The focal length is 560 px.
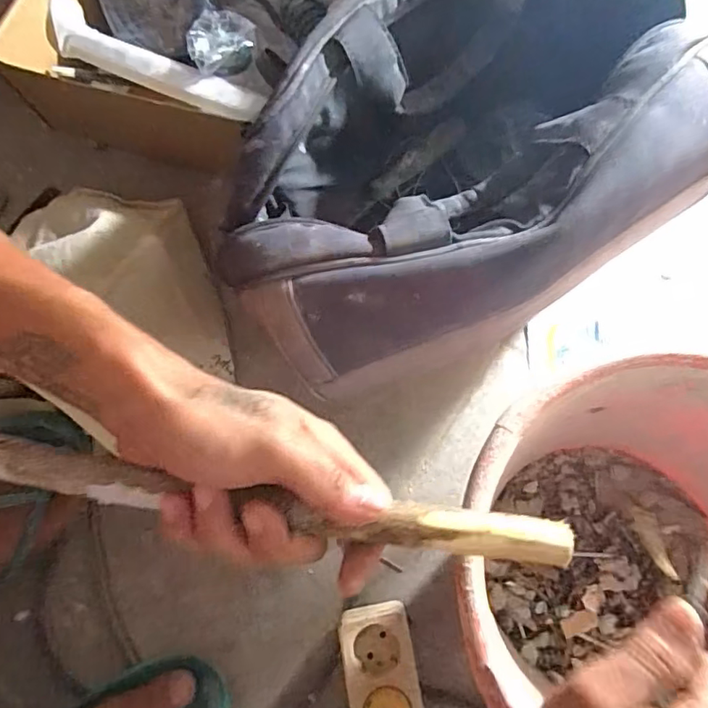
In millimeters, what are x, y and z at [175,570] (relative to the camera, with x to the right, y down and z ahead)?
(-162, 197, 524)

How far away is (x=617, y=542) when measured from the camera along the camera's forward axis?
18.90 inches

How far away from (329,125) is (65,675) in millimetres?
517

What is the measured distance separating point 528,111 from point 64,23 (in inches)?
19.75

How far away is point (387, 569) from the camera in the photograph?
0.513 metres

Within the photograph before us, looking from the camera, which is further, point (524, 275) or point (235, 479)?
point (524, 275)

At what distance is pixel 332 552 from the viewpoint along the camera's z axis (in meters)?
0.520

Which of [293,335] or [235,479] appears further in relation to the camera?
[293,335]

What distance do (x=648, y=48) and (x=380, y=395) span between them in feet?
1.100

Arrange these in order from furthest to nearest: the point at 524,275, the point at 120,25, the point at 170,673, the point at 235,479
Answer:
the point at 120,25 → the point at 170,673 → the point at 524,275 → the point at 235,479

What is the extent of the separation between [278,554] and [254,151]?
23.4 cm

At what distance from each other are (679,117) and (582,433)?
0.870 feet

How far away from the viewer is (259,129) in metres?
0.344

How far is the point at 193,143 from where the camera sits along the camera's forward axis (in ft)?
2.002

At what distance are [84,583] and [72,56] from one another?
54.7cm

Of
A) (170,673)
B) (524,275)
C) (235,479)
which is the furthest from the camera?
(170,673)

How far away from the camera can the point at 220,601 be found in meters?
0.518

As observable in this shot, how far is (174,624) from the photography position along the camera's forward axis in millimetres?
515

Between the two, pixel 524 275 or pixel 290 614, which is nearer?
pixel 524 275

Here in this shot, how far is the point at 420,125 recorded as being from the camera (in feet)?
1.673

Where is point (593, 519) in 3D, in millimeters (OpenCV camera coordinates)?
(209, 144, 484)

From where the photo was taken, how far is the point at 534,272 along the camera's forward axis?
0.329m

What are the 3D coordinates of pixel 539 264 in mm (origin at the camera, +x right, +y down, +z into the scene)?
(108, -52, 321)
